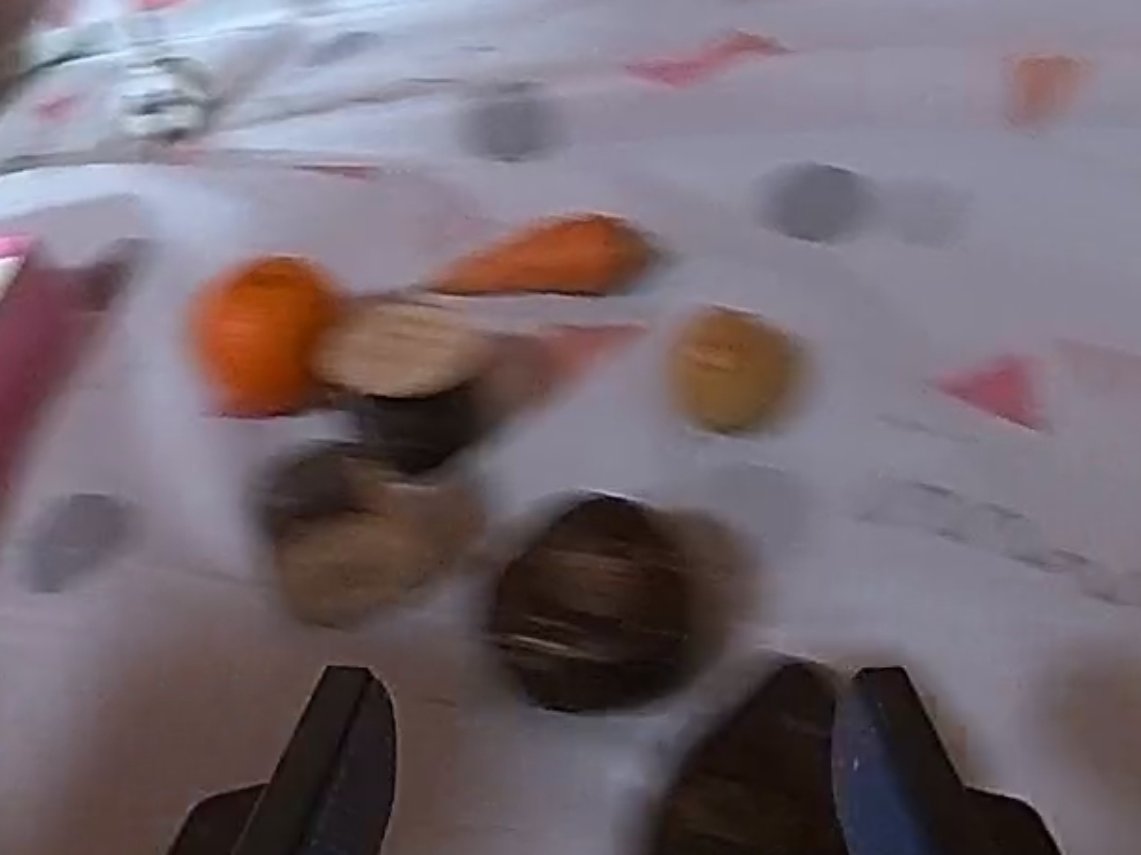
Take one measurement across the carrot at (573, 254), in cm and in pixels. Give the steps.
Real span ≈ 4.9 cm
Edges: (471, 254), (652, 254)
Span in the image = 652 − 471 = 181 px
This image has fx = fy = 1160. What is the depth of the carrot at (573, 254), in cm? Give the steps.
Depth = focal length × real span / span in the image = 1160 × 4.9 / 181 = 31.4 cm
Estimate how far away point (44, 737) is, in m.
0.216
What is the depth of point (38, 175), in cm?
37.5
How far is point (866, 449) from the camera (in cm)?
25.0
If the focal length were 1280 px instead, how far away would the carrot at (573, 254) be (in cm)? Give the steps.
Depth = focal length × real span / span in the image = 1280 × 4.9 / 181 = 34.7 cm
